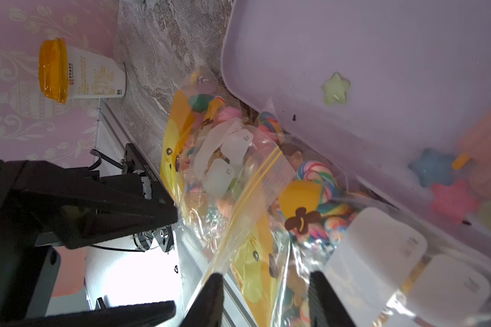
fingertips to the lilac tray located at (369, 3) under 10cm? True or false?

False

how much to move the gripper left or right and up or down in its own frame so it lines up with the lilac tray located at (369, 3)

6.8cm right, then 9.2cm up

